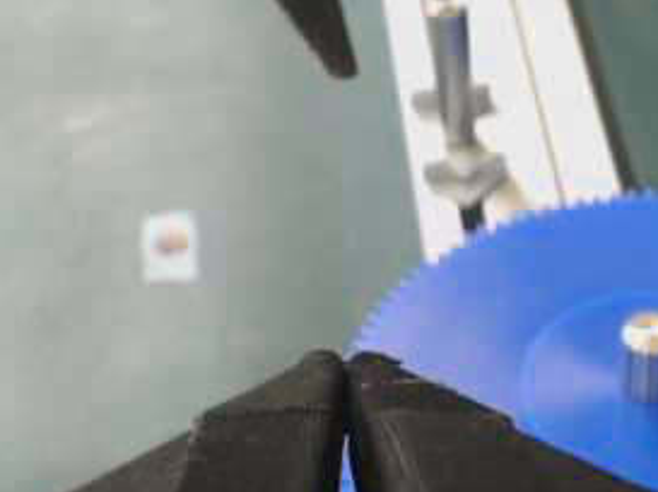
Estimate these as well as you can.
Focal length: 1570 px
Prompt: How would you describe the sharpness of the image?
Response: Blurry and low in detail.

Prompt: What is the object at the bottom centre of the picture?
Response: It is the pair of dark fingers of the gripper.

Prompt: Find which of the spot at pixel [184, 102] and the spot at pixel [447, 203] lies farther from the camera.
Response: spot at pixel [184, 102]

Prompt: How far into the scene is the silvery shaft at [649, 353], counting from the camera? Give it in cm.
Response: 32.8

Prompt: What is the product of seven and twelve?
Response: Eighty-four.

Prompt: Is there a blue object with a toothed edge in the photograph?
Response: Yes, a blue object with a toothed edge is visible.

